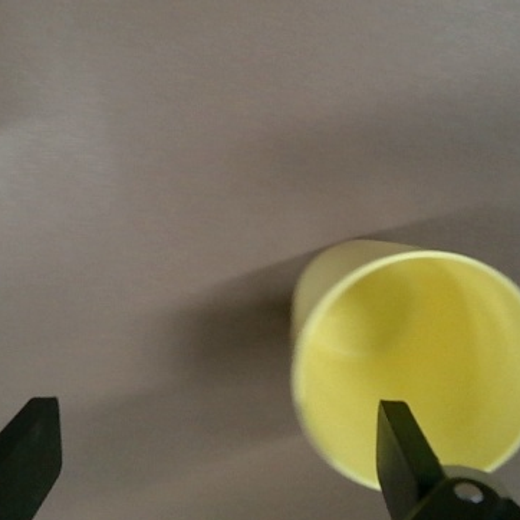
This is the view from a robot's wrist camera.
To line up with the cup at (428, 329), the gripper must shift right.
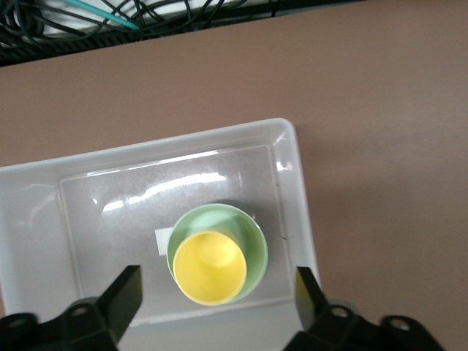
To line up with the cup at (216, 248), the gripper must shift left.
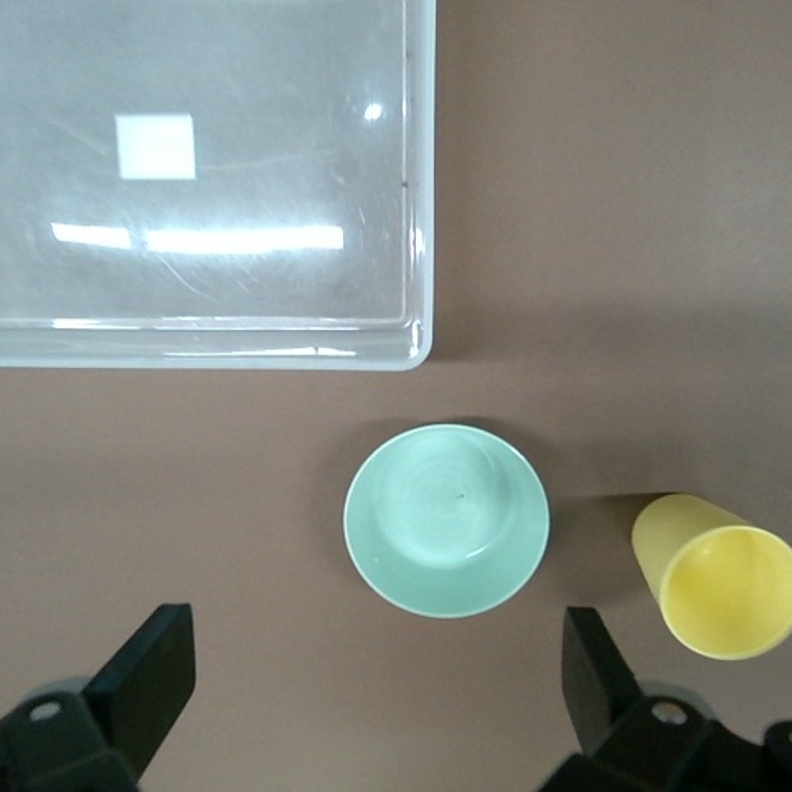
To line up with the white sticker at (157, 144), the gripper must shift left.
